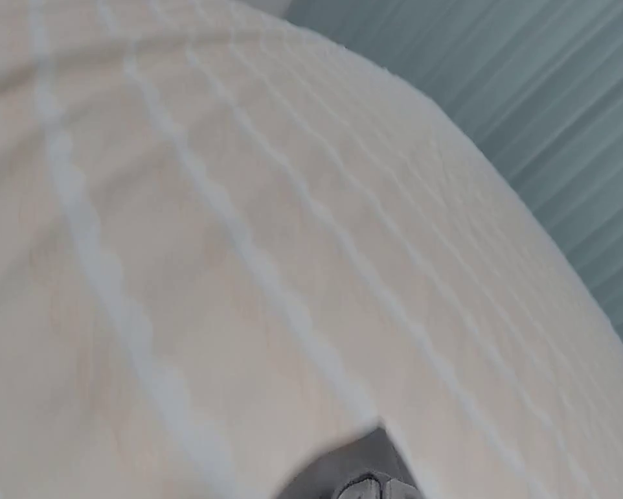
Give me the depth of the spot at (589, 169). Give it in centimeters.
About 100.8 centimeters.
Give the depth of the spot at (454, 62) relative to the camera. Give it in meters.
About 1.325 meters.
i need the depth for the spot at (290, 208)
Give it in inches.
About 9.1 inches.
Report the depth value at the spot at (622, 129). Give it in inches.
About 35.6 inches.
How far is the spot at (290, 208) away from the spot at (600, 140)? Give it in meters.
About 1.359 meters.
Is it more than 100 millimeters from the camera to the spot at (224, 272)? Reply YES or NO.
YES.
